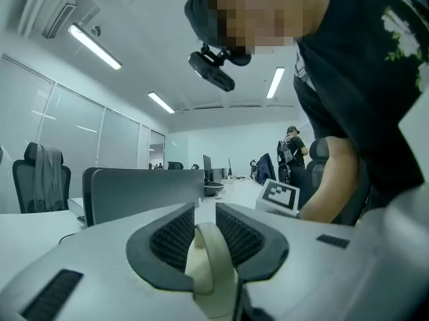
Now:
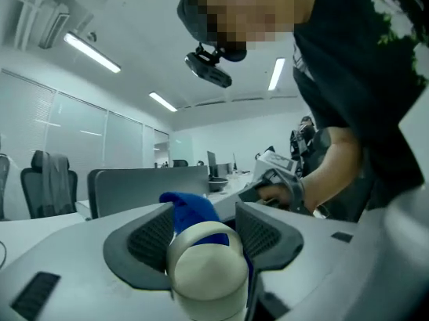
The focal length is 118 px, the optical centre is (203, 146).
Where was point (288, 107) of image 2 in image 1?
[283, 116]
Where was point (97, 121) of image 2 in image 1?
[94, 117]
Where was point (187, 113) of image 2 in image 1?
[185, 115]
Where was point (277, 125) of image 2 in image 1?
[272, 133]
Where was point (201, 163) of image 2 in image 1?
[196, 166]
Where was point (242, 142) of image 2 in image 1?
[238, 148]
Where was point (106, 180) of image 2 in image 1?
[103, 179]
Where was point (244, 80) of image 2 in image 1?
[243, 87]
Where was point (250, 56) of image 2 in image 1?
[253, 62]
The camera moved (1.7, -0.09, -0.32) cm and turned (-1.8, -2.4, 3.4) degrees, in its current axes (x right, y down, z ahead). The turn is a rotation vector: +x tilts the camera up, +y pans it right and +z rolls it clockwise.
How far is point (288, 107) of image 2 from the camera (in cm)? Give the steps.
In image 1: (283, 116)
Lens distortion: too large to triangulate
Estimated depth ≈ 377.6 cm
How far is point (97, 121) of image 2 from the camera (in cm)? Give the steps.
In image 1: (94, 117)
Lens distortion: too large to triangulate
Estimated depth ≈ 194.1 cm
